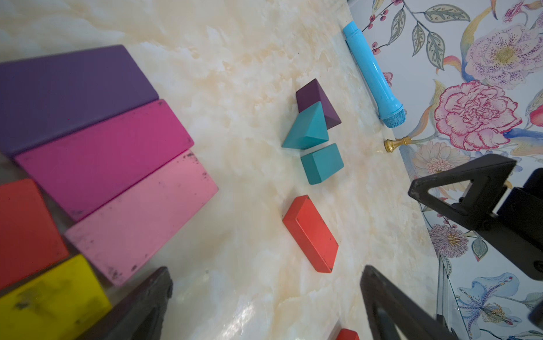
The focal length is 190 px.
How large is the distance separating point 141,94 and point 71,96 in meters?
0.026

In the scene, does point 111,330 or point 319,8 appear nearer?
point 111,330

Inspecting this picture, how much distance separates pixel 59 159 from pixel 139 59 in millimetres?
73

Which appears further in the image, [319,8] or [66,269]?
[319,8]

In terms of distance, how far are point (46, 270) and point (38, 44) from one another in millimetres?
92

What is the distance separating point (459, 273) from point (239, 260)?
72.2 centimetres

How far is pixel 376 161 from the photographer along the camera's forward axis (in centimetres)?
37.8

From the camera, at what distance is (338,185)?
9.84 inches

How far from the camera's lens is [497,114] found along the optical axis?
444mm

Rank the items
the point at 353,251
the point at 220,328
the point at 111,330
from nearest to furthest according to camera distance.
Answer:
the point at 111,330 < the point at 220,328 < the point at 353,251

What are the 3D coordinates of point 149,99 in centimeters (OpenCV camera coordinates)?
(-6.3, -3.4, 10.0)

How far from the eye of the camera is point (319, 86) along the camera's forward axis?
0.210 metres

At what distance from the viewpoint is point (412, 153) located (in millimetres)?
557

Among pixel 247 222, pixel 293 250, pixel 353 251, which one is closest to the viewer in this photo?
pixel 247 222

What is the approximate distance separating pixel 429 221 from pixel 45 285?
739 millimetres

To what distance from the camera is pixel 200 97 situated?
5.45 inches

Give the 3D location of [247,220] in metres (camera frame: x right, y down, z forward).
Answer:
(-0.018, 0.034, 0.141)

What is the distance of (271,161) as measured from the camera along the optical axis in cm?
17.4

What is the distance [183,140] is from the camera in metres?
0.107

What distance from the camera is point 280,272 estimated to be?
0.497ft

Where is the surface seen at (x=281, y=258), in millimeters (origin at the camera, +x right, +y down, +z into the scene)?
(8, 65, 155)

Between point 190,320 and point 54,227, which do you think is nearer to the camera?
point 54,227
